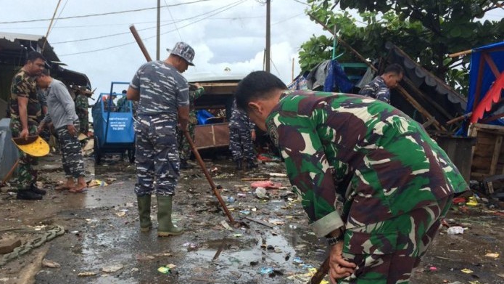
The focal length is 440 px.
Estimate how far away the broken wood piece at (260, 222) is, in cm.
549.0
